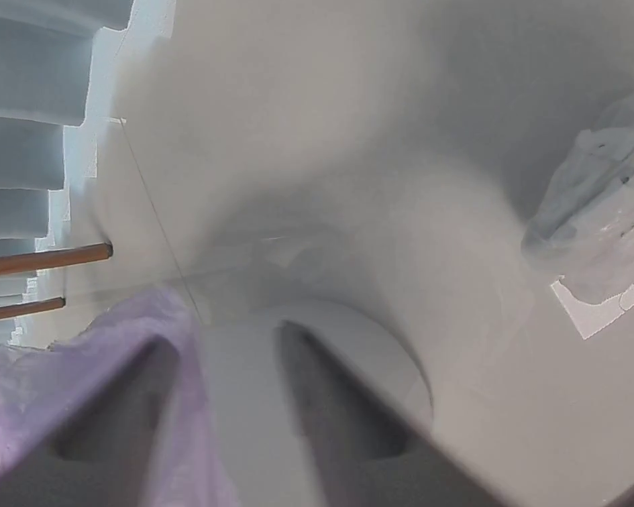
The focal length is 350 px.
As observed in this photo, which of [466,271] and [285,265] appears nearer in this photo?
[466,271]

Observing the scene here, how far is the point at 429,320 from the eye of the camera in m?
0.256

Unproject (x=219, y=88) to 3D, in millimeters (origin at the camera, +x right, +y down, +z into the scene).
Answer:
(-101, -174, 330)

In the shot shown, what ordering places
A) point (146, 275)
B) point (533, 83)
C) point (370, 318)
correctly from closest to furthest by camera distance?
point (533, 83) < point (370, 318) < point (146, 275)

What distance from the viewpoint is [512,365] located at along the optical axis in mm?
229

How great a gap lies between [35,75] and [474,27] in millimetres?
576

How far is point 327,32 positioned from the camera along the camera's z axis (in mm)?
252

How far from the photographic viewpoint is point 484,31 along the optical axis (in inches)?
7.58

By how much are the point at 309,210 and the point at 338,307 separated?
0.084 m

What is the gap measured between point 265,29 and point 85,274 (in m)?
0.589

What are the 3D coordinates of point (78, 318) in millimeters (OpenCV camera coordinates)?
(-509, 170, 658)

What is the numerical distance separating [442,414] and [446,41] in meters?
0.266

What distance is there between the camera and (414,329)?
0.864 feet

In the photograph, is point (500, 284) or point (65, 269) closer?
point (500, 284)

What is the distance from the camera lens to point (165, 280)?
0.440m

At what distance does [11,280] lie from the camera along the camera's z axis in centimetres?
77.7

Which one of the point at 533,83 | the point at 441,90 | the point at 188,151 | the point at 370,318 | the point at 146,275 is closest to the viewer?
the point at 533,83

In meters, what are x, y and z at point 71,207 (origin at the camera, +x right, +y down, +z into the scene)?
(-0.516, -0.075, 0.613)

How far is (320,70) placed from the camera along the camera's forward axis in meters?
0.263

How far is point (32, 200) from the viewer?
608 mm

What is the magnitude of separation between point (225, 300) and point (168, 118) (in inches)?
9.39

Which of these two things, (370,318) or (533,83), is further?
(370,318)

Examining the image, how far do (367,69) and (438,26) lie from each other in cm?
6.2
